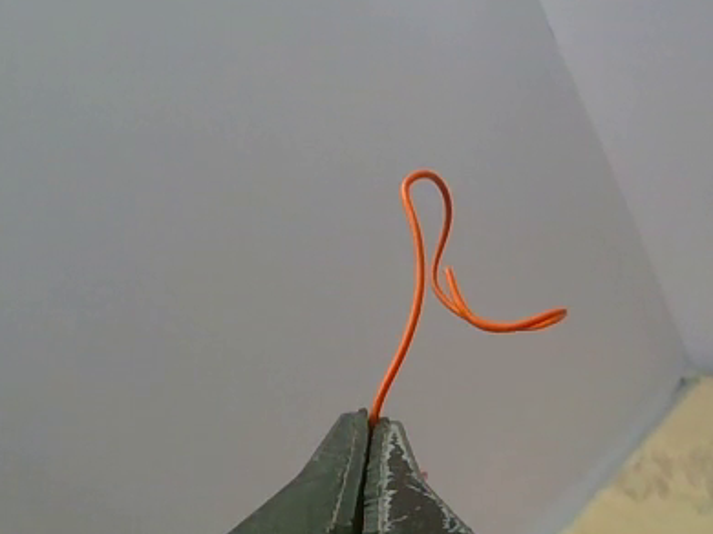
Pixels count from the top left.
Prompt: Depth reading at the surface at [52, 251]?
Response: 64.7 cm

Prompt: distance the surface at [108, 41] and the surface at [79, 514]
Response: 42.9 cm

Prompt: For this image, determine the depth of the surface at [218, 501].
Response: 70.0 cm

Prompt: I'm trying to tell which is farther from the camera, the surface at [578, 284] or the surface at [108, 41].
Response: the surface at [578, 284]

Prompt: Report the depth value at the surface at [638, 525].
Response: 79.5 cm

